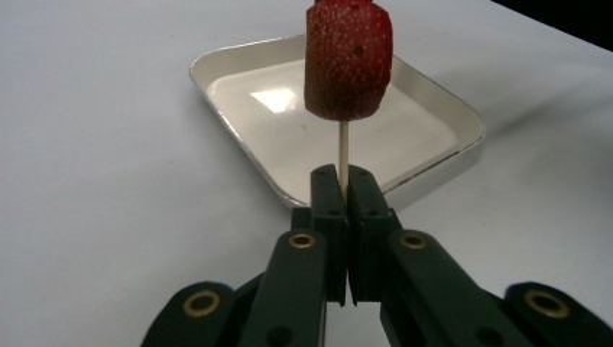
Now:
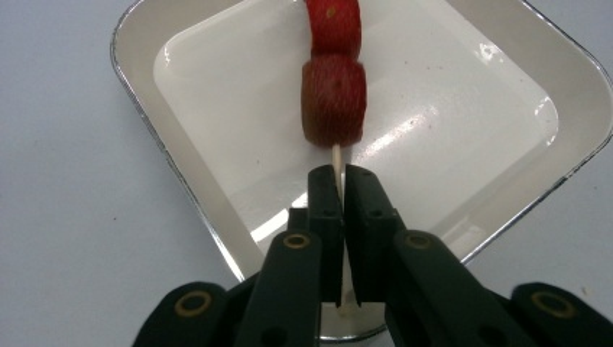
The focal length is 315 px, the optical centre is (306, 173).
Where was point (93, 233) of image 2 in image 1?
[157, 167]
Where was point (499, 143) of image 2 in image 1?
[423, 146]
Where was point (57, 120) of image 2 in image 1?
[138, 109]
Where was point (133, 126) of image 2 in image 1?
[190, 117]
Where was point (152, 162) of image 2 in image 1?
[201, 135]
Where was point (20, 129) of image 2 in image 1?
[113, 111]
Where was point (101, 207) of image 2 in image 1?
[164, 154]
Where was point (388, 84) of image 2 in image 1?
hidden
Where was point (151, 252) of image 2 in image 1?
[197, 180]
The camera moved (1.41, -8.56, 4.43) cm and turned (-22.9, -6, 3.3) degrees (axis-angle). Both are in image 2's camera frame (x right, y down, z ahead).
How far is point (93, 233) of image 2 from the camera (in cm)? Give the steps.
Match in image 1: (157, 167)
Lens distortion: small
Corrected for the turn = (157, 167) rotated by (22.9, 6, -3.3) degrees = (181, 45)
Shift in y = 45 − 233 = -188 px
Pixels from centre = 45 − 173 = -128 px
Depth = (focal length × move down − pixels from centre × move ahead) / shift = (315 × (-8.56) − (-128) × 4.43) / (-188) = (-2696.4 − (-567.04)) / (-188) = -2129.36 / (-188) = 11.3 cm
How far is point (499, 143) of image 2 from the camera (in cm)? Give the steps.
Match in image 1: (423, 146)
Lens distortion: small
Corrected for the turn = (423, 146) rotated by (22.9, 6, -3.3) degrees = (476, -8)
Shift in y = -8 − 143 = -151 px
Pixels from centre = -8 − 173 = -181 px
Depth = (focal length × move down − pixels from centre × move ahead) / shift = (315 × (-8.56) − (-181) × 4.43) / (-151) = (-2696.4 − (-801.83)) / (-151) = -1894.57 / (-151) = 12.5 cm
